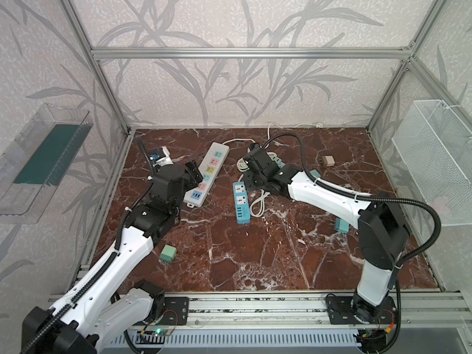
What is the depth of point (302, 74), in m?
1.079
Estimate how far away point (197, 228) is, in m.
0.926
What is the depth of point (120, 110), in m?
1.188
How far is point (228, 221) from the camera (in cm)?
94.8
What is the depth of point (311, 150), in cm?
116.7
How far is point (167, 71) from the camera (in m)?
1.054
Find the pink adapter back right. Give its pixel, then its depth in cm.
(329, 161), 109.1 cm
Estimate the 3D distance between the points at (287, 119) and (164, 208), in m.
0.845
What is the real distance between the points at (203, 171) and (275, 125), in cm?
43.2
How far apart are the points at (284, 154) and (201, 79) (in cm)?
48.8
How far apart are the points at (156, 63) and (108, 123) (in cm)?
36.1
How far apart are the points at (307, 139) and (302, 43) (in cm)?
43.8
